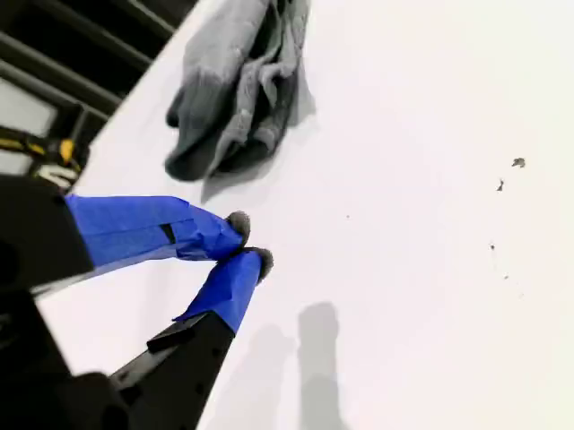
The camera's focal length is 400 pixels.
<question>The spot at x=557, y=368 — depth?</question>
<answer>Roughly 0.100 m</answer>
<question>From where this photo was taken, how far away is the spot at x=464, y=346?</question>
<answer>Roughly 0.119 m</answer>
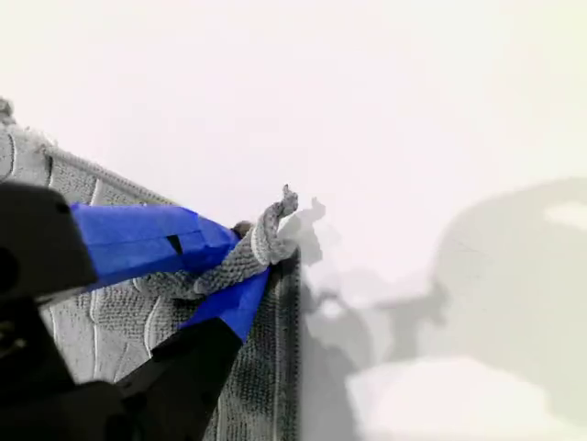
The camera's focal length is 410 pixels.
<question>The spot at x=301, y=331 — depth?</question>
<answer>Roughly 0.151 m</answer>
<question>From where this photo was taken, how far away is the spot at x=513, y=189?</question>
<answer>Roughly 0.109 m</answer>
